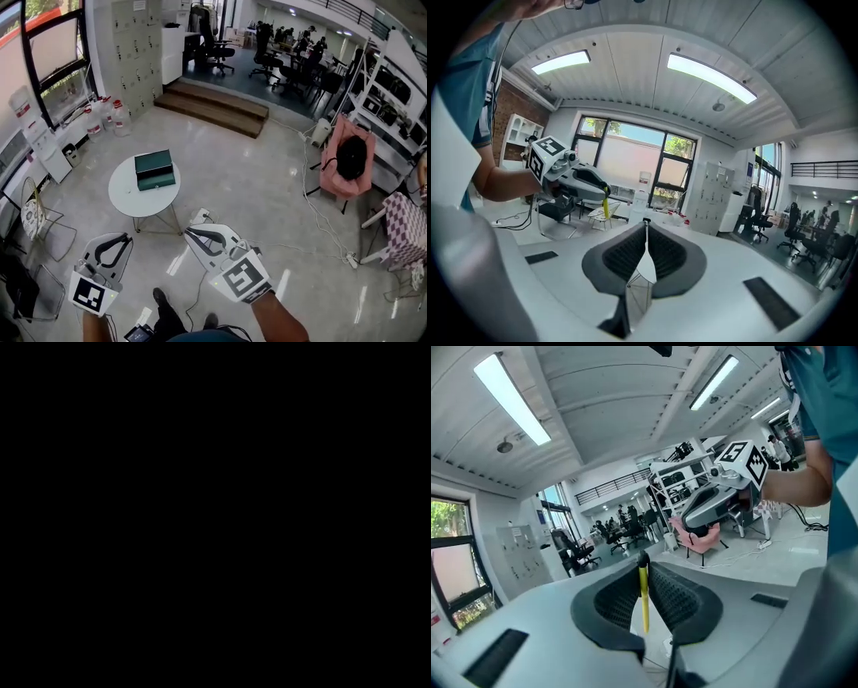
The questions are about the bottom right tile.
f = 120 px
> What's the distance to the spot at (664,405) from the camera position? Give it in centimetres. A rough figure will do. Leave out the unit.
221
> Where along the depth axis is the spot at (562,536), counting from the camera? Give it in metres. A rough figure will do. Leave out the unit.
4.27
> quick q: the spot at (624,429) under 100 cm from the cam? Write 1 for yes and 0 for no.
0
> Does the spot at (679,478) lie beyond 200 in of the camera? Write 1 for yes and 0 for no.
0
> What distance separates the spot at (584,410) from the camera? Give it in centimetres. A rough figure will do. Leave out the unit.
156
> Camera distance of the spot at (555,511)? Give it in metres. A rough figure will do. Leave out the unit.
5.99
